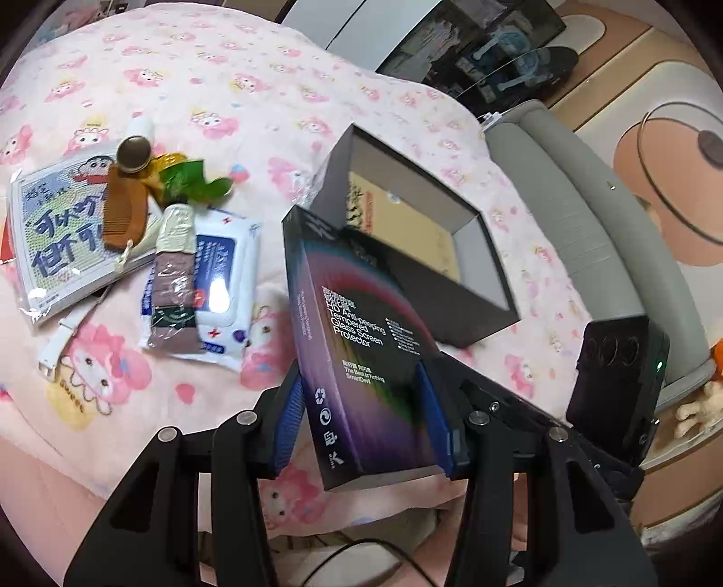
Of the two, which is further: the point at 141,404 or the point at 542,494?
the point at 141,404

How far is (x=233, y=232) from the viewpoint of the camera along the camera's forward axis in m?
0.248

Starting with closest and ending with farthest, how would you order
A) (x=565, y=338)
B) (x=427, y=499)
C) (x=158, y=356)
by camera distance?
(x=158, y=356)
(x=427, y=499)
(x=565, y=338)

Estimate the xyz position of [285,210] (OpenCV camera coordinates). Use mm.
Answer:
(-92, -104, 325)

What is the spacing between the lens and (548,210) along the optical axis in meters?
0.851

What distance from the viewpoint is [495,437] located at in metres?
0.064

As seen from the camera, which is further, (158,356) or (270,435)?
(158,356)

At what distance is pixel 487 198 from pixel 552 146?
28.33 inches

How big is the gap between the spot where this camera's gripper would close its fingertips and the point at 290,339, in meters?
0.142

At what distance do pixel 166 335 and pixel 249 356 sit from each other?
7.7 cm

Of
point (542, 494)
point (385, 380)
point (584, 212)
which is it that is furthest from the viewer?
point (584, 212)

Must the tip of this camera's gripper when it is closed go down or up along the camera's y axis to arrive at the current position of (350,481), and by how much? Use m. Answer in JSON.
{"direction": "down", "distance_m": 0.026}

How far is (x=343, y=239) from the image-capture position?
8.17 inches

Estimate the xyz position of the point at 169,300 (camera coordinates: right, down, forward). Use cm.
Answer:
(-14.9, 0.5, 18.1)

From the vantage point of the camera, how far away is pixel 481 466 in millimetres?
55

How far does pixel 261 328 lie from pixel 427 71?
2.136 metres

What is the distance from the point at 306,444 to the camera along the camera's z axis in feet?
0.718

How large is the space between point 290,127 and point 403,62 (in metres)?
1.744

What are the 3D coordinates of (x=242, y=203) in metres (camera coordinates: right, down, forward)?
(-0.136, -0.105, 0.291)

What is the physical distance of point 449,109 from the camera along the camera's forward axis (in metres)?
0.972

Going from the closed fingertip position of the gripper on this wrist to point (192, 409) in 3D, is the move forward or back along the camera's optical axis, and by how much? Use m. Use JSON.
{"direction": "forward", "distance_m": 0.049}

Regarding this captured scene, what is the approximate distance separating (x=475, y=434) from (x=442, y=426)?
11 millimetres

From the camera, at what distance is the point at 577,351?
50.9 centimetres

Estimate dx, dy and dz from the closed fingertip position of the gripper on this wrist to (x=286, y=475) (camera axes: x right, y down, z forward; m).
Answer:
(-0.063, 0.123, 0.068)

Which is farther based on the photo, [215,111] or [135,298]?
[215,111]

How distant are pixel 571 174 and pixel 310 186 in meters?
1.136

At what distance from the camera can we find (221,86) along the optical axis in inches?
14.60
